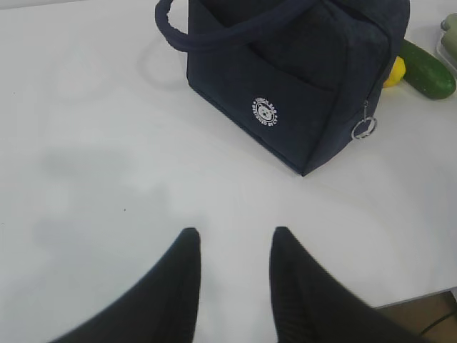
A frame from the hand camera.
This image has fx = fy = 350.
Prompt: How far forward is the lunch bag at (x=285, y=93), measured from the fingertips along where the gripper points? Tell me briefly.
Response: The gripper's remaining advance to be level with the lunch bag at (x=285, y=93) is 235mm.

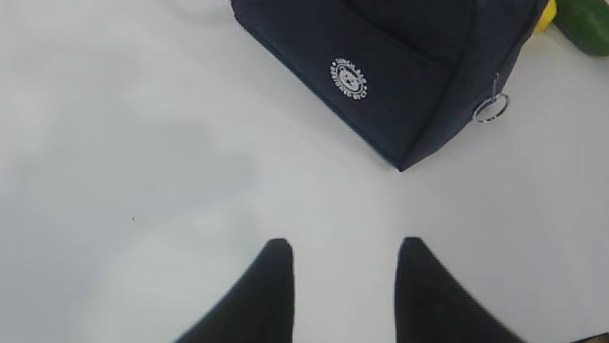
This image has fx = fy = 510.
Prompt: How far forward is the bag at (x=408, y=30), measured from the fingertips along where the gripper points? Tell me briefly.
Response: The gripper's remaining advance to be level with the bag at (x=408, y=30) is 202mm.

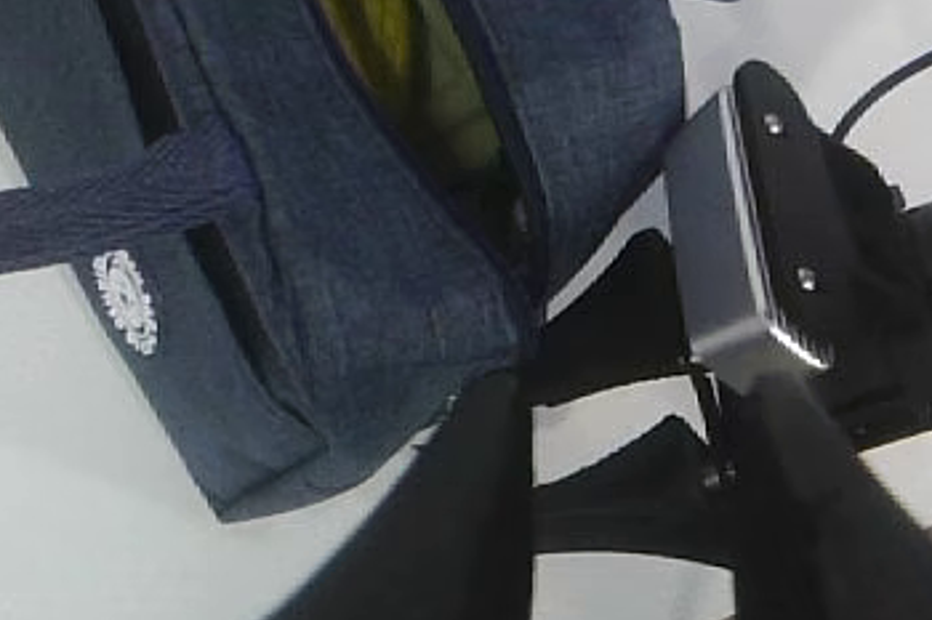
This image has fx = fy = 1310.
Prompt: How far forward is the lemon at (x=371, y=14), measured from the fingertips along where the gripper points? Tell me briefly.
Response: The gripper's remaining advance to be level with the lemon at (x=371, y=14) is 248mm.

